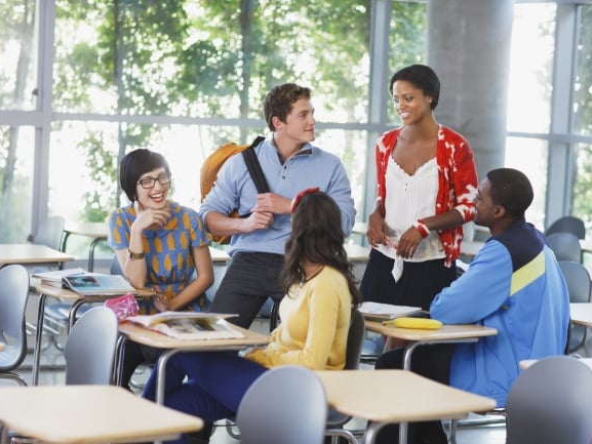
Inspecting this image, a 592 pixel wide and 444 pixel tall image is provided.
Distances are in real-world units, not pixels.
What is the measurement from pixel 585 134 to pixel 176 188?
3372mm

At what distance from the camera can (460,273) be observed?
233 inches

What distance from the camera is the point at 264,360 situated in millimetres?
3974

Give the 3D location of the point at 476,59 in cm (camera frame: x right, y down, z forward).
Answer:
(135, -121, 855)

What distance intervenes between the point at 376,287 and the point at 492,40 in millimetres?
4188

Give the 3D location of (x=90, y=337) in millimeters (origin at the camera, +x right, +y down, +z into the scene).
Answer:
(-685, 387, 3817)

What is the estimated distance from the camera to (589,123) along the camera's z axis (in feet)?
30.9

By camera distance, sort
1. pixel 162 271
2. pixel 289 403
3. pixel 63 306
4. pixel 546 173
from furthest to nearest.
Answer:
pixel 546 173 → pixel 63 306 → pixel 162 271 → pixel 289 403

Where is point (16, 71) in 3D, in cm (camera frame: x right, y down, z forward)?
(-199, -107, 813)

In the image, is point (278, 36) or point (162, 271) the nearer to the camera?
point (162, 271)

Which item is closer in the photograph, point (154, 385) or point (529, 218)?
point (154, 385)

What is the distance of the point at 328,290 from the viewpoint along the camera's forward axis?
3.85 meters

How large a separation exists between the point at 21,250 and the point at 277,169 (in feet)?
7.36

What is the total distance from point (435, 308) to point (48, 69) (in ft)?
15.4

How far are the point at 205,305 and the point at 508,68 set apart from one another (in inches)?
177

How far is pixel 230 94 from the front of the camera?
8910 mm

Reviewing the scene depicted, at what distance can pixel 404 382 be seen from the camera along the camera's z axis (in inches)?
136

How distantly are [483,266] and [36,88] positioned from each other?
482cm

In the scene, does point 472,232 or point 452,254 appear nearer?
point 452,254

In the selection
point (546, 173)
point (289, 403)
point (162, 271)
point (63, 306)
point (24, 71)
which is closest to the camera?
point (289, 403)

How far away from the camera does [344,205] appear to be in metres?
4.84

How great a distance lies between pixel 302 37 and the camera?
362 inches

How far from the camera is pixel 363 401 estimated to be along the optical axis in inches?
125
